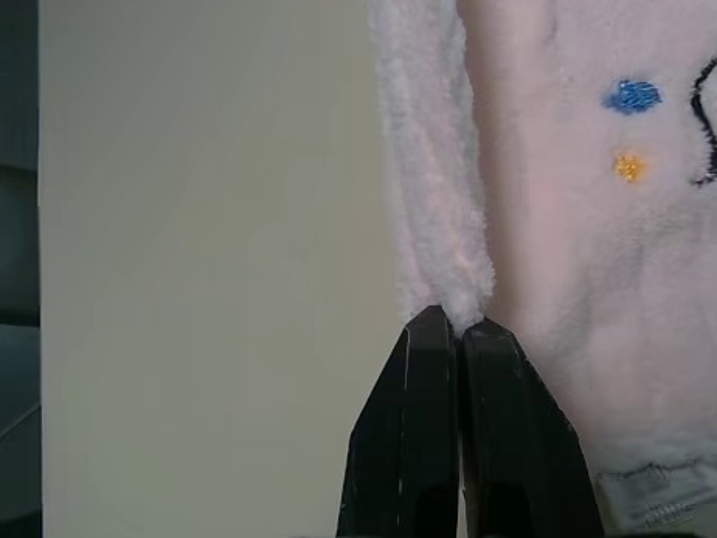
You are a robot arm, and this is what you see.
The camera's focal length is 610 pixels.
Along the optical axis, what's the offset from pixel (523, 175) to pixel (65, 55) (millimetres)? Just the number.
45
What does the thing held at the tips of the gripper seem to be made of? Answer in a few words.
Soft, fluffy fabric
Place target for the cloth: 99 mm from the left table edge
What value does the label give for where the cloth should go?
The label gives 99 mm from the left table edge.
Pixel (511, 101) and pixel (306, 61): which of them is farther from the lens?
pixel (306, 61)
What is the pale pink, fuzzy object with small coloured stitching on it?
It is a soft cloth, like a small towel, with embroidery on it.
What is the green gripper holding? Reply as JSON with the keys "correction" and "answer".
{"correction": "The gripper is black, not green.", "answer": "a fold of pale pink cloth"}
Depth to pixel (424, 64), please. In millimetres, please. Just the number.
124
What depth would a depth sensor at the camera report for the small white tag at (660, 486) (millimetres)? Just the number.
130
